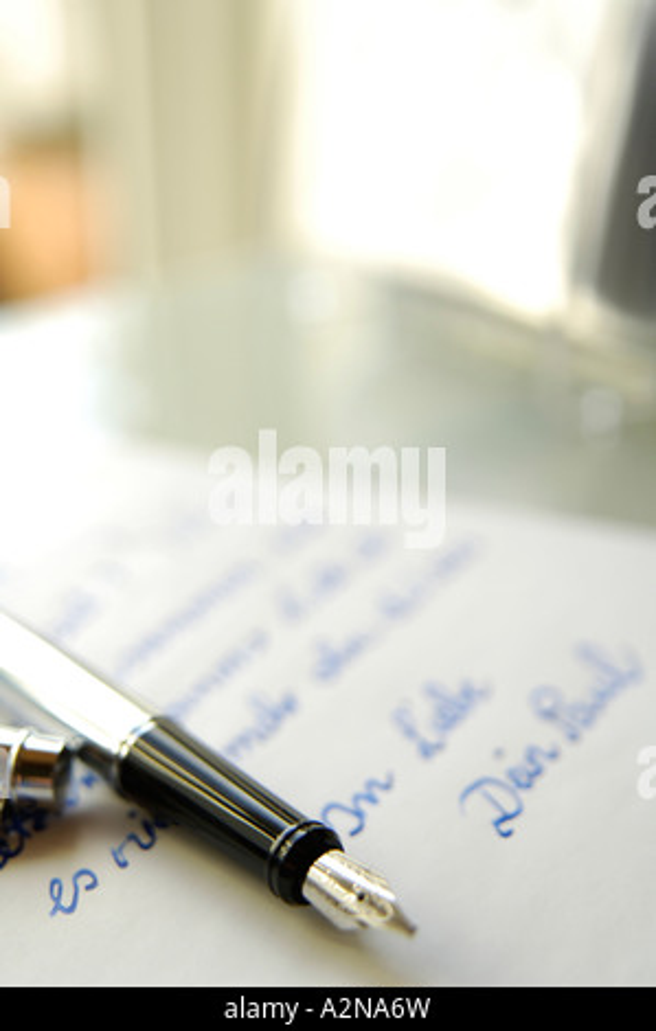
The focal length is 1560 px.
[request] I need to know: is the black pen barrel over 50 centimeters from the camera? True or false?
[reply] False.
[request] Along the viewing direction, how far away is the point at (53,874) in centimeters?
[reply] 23.4 centimeters.
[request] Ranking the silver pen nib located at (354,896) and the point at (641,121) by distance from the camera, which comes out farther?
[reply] The point at (641,121).
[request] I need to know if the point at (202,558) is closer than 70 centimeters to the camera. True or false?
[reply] True.
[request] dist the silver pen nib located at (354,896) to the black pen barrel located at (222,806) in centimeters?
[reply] 2.7 centimeters.
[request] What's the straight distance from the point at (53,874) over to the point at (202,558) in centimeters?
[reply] 9.6 centimeters.
